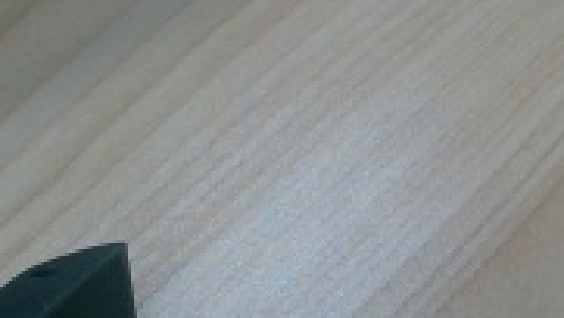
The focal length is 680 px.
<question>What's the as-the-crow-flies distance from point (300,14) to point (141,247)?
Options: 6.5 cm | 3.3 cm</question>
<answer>6.5 cm</answer>
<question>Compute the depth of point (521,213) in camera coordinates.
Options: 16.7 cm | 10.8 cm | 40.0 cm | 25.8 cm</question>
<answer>10.8 cm</answer>
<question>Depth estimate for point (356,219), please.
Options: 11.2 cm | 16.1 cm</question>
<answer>11.2 cm</answer>
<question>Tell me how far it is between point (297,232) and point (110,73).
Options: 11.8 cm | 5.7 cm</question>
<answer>5.7 cm</answer>
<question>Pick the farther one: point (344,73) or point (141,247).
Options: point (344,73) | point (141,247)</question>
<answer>point (344,73)</answer>
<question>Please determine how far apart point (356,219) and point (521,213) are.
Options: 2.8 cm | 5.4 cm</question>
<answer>2.8 cm</answer>
